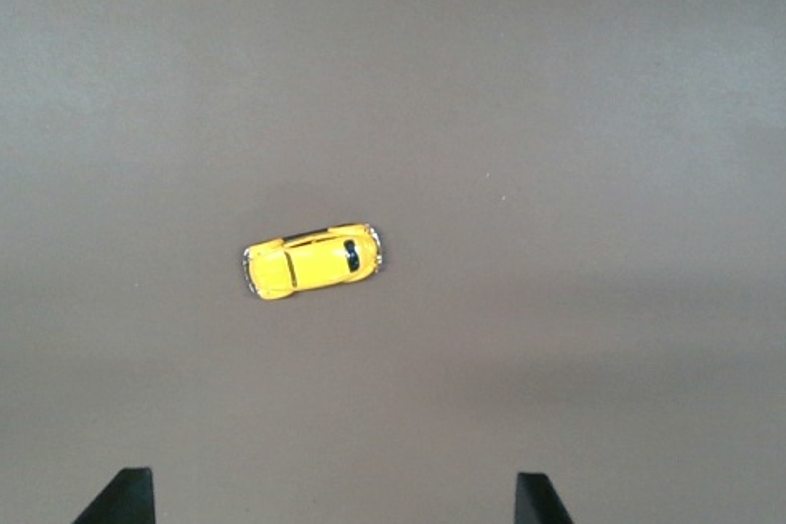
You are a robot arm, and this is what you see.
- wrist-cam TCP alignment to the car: left: 1.9 cm, up: 2.7 cm
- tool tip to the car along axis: 32.5 cm
